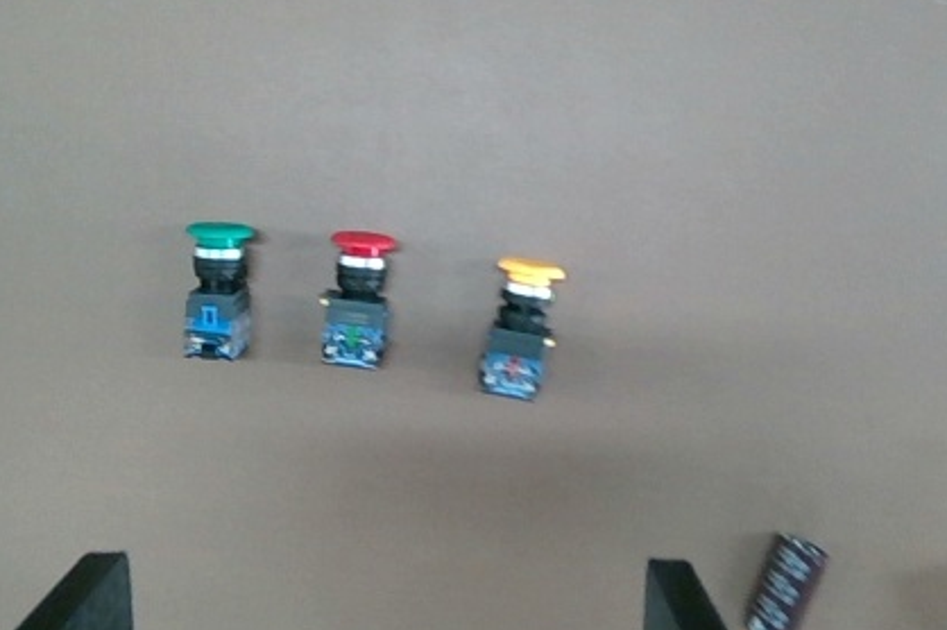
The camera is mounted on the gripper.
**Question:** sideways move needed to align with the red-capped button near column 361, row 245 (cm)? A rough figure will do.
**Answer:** Roughly 4 centimetres to the left for the red-capped button near column 361, row 245.

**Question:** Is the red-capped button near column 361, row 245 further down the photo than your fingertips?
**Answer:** No.

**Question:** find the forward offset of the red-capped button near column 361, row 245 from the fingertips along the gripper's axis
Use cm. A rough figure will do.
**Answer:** 35 centimetres or so.

